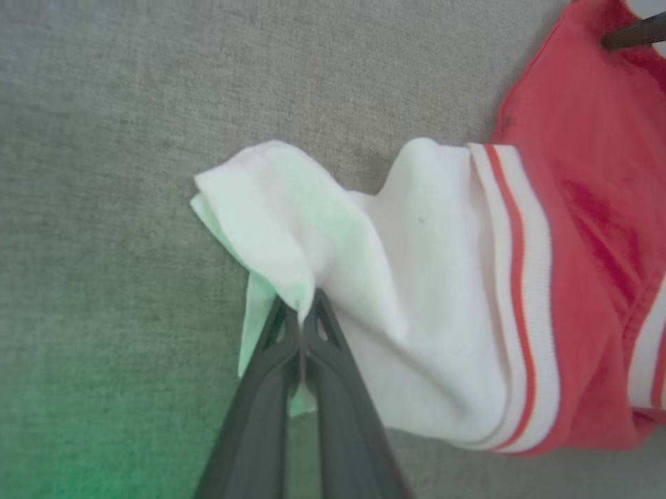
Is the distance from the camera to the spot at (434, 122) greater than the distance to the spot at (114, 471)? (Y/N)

Y

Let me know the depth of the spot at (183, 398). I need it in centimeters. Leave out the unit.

8.6

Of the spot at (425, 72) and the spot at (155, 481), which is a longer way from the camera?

spot at (425, 72)

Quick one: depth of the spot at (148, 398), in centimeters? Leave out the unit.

8.3

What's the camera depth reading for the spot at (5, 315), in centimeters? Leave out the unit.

7.2

